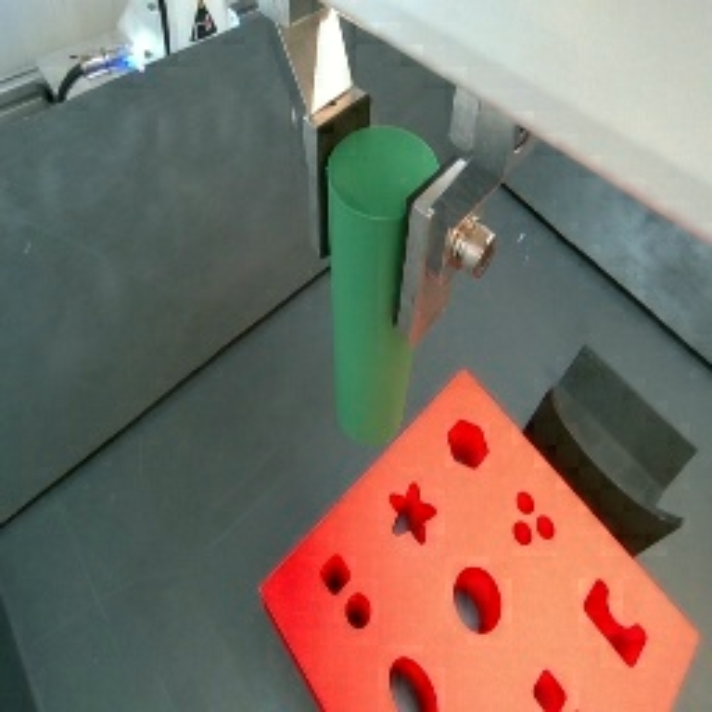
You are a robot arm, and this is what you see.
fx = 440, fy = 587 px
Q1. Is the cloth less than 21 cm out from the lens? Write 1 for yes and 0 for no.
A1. This photo doesn't show any cloth.

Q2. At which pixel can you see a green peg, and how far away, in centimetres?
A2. <376, 282>, 12.9 cm

